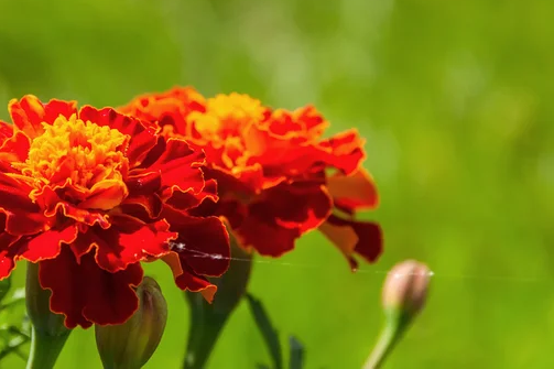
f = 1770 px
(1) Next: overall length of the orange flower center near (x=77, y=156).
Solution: about 0.7 in
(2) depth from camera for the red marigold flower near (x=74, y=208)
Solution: about 10.5 in
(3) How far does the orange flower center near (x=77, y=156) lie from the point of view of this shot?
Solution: about 10.8 in
